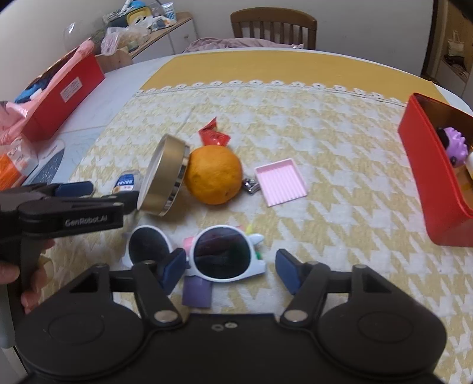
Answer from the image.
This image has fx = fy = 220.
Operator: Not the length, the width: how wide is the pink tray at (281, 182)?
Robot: 0.043 m.
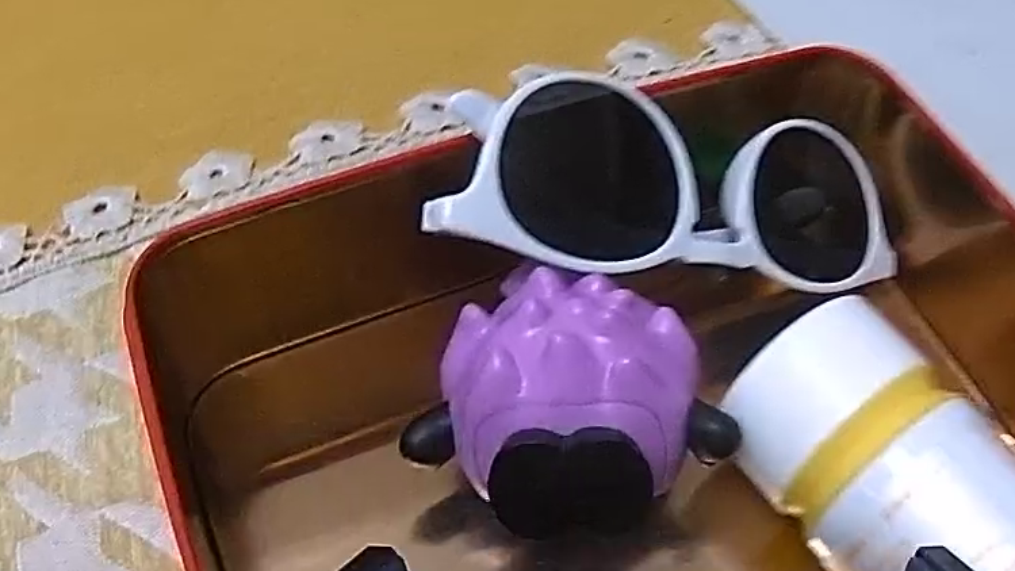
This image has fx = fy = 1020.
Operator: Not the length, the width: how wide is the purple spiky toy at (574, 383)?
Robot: 0.050 m.
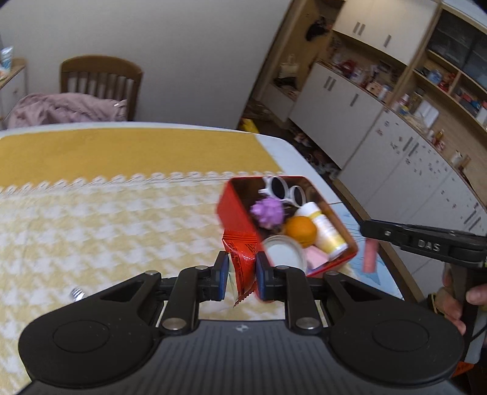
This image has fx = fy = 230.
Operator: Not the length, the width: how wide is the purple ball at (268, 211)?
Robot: 0.049 m.
